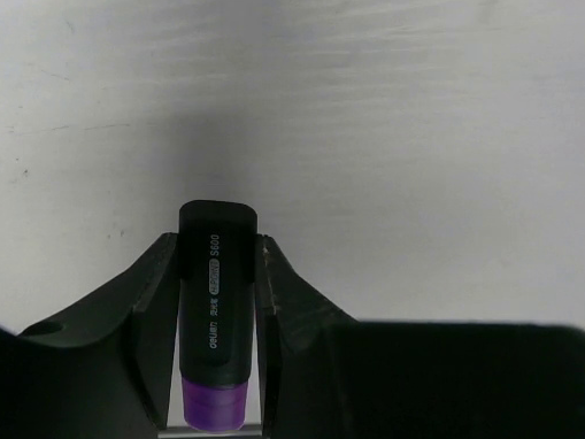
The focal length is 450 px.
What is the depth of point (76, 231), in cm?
18.2
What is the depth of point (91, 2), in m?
0.136
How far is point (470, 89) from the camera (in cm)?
14.7
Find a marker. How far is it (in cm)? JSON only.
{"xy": [216, 237], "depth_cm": 13.9}
